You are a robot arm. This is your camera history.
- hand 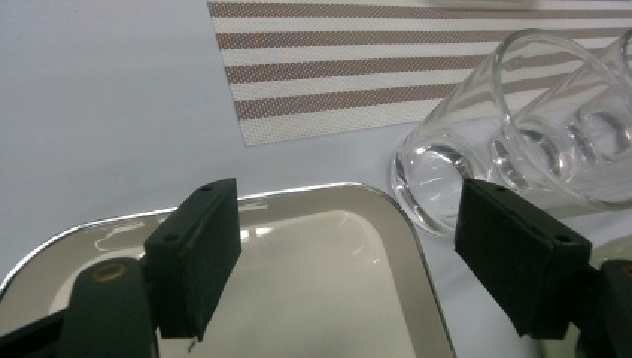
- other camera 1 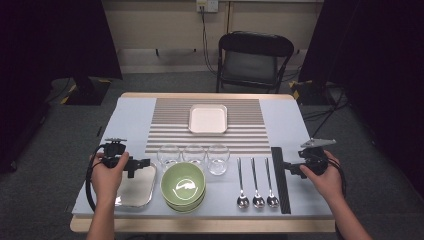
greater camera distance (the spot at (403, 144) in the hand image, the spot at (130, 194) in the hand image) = the spot at (403, 144) in the hand image
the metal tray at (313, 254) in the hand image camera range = 15.2 centimeters
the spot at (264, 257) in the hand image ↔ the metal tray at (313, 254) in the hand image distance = 2.3 centimeters
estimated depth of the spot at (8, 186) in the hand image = 12.8 centimeters
